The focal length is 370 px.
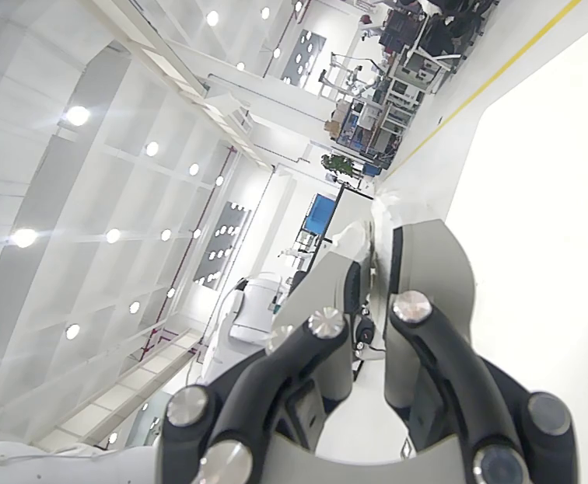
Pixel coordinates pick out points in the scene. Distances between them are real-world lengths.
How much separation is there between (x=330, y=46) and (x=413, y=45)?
7.269 feet

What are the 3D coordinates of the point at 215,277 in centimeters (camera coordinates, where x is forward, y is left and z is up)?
(743.7, 139.9, -67.9)

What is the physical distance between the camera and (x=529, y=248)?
36.8 centimetres

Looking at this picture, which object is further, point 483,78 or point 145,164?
point 145,164

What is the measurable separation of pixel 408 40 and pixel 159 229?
4.977 m

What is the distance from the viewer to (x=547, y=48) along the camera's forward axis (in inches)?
80.49

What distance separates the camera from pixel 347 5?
6.651 meters

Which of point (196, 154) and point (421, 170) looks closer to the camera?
point (421, 170)

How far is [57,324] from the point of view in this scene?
5.185 metres

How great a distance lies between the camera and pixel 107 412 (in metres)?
6.423

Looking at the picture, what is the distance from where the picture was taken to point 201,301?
7.446 m

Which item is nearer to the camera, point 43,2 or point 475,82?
point 43,2

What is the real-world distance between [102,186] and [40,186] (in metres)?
0.851

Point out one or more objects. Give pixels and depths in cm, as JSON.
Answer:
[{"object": "white beamed ceiling", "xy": [106, 59], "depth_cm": 402.5}]

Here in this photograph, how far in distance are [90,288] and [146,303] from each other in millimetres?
1678

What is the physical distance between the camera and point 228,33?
568.6 centimetres

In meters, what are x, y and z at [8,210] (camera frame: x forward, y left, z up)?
(3.724, 2.619, 0.295)

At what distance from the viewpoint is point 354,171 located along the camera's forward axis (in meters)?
6.449
